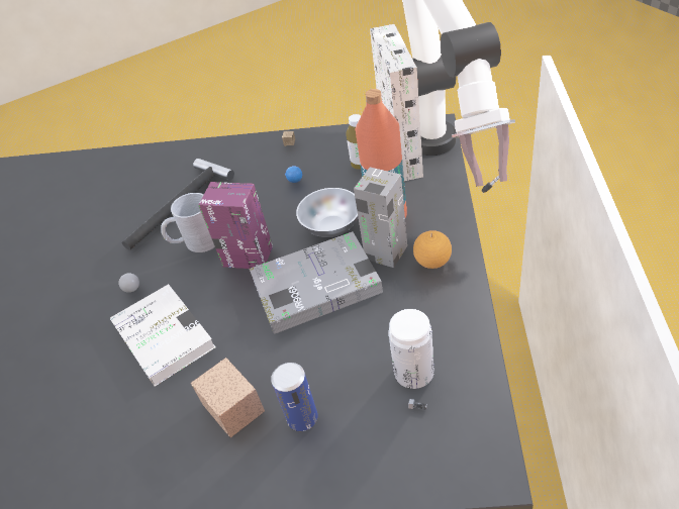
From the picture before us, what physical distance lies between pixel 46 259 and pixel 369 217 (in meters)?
0.755

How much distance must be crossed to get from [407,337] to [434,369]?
0.499 ft

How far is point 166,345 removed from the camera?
48.14 inches

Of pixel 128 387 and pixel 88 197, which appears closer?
pixel 128 387

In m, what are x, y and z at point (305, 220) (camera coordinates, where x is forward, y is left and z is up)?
(1.422, 0.074, 0.075)

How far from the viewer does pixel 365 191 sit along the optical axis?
1.194 m

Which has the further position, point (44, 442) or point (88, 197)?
point (88, 197)

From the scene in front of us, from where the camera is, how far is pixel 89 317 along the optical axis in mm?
1340

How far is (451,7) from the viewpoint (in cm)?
123.8

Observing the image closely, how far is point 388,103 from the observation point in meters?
1.408

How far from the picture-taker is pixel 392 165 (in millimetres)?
1287

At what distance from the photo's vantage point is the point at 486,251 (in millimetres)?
2420

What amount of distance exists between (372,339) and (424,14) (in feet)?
2.333

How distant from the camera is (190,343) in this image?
1218 mm

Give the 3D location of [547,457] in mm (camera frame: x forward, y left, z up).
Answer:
(1826, -604, -593)

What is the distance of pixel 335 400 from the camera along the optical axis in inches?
44.04

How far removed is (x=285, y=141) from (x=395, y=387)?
30.89 inches

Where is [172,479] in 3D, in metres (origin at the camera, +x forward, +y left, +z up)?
(1.063, 0.271, -0.366)

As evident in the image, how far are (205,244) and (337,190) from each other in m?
0.313

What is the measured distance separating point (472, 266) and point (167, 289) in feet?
2.038
